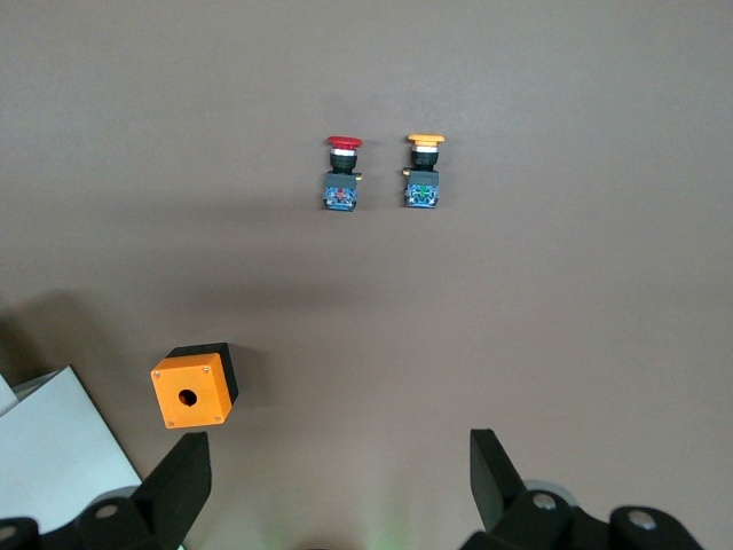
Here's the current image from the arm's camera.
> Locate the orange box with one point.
192,387
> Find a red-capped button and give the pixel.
343,175
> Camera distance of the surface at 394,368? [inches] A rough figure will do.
around 22 inches
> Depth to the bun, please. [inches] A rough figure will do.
no bun in view
